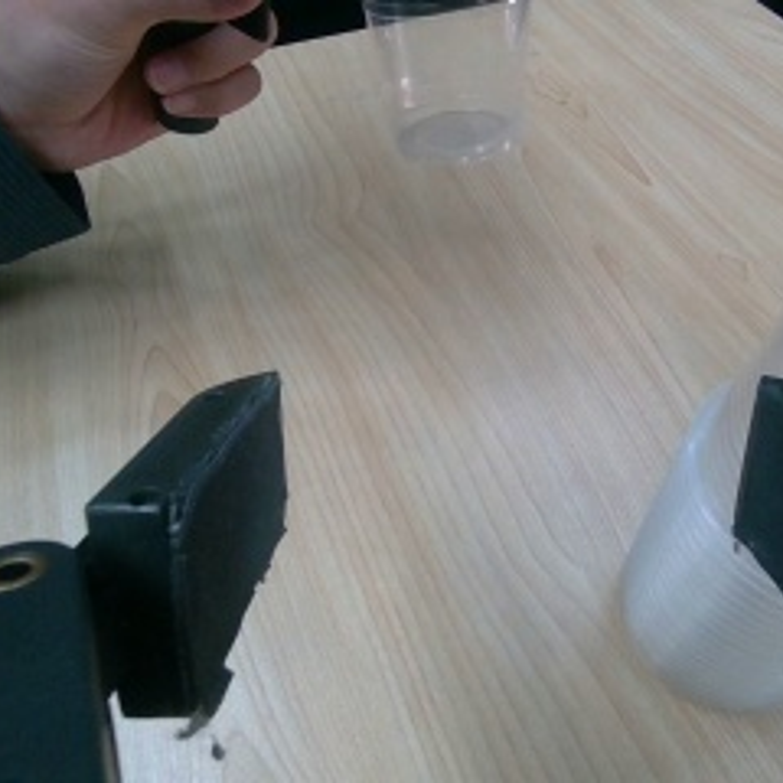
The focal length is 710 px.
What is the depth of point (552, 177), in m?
0.403
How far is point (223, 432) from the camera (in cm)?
8.4
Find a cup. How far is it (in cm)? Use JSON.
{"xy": [451, 40], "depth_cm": 22.9}
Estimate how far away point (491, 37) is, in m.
0.231
